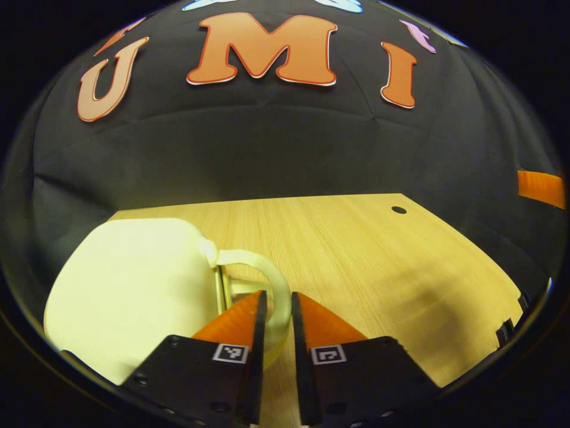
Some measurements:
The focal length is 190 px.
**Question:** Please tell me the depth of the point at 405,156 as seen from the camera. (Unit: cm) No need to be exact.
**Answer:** 59 cm.

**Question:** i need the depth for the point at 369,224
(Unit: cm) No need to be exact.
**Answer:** 48 cm.

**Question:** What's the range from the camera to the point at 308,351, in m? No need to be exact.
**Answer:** 0.07 m.

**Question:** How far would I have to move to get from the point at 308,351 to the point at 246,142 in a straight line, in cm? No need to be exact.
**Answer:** 53 cm.

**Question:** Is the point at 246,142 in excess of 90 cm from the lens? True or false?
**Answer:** False.

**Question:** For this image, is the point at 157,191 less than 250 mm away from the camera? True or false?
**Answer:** False.

